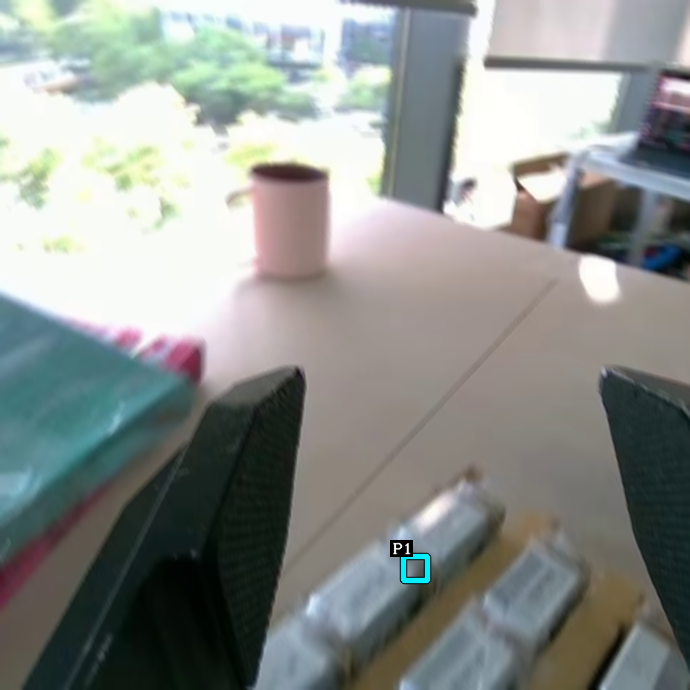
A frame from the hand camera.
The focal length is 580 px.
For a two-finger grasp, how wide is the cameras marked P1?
Roughly 29 mm.
